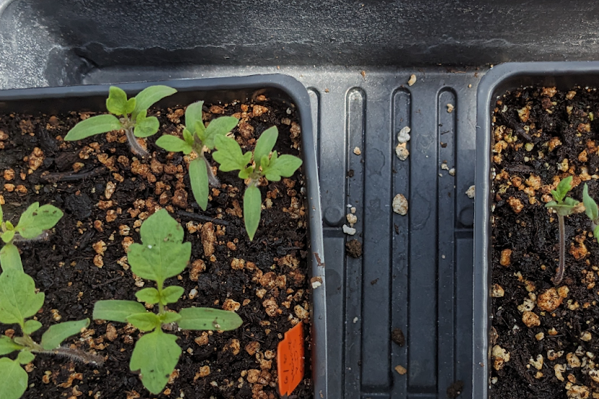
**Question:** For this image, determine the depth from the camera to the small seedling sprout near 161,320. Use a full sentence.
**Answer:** The small seedling sprout near 161,320 appears at a camera distance of 22.5 cm.

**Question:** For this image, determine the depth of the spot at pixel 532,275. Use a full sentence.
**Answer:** The spot at pixel 532,275 appears at a camera distance of 26.4 cm.

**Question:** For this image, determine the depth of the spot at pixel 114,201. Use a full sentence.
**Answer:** The spot at pixel 114,201 appears at a camera distance of 26.8 cm.

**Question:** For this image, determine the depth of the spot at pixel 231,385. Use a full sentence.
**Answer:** The spot at pixel 231,385 appears at a camera distance of 26.0 cm.

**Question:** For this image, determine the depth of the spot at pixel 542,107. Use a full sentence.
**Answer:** The spot at pixel 542,107 appears at a camera distance of 26.7 cm.

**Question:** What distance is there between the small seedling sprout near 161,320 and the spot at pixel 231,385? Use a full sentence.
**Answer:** The straight-line distance between the small seedling sprout near 161,320 and the spot at pixel 231,385 is 4.6 cm.

